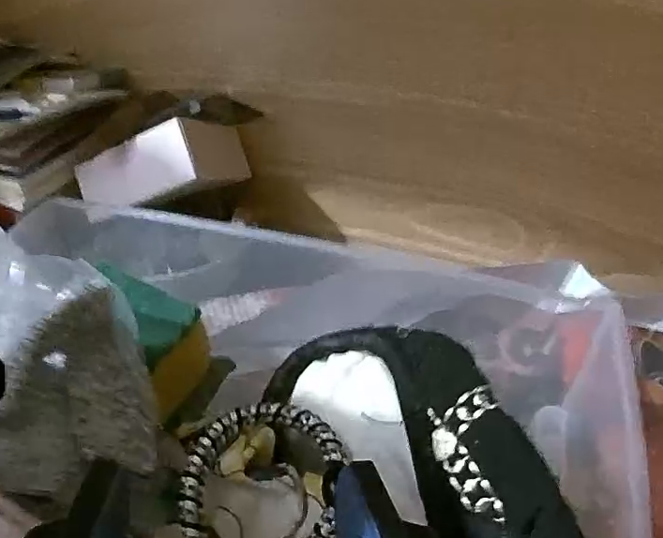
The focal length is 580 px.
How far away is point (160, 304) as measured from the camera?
0.204 metres

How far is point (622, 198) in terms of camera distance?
287mm

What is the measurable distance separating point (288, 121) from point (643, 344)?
0.249m

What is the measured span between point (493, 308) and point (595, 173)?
12.0cm

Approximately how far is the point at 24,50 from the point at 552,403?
35.0cm

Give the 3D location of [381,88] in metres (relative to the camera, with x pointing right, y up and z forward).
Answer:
(0.029, 0.097, 0.303)

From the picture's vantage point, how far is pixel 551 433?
232 mm

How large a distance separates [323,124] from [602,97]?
0.154 m

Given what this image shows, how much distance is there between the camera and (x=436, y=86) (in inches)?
11.53

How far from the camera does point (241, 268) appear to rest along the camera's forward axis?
0.825ft

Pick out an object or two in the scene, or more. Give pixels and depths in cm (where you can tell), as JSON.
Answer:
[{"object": "clear plastic bin", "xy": [601, 391]}, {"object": "wooden shelf", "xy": [620, 110], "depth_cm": 26.5}, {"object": "black strap", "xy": [489, 456], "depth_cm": 11.5}, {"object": "black-and-white cord ring", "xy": [259, 513]}]

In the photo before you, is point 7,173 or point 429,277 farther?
point 7,173

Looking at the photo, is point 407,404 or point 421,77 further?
point 421,77

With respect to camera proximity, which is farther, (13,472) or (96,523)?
(13,472)

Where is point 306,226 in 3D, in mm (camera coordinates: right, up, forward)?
(-15, 26, 355)

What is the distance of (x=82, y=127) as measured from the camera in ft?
0.950

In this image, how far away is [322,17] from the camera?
0.952 ft

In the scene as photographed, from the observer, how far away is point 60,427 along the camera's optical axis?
13.3 cm
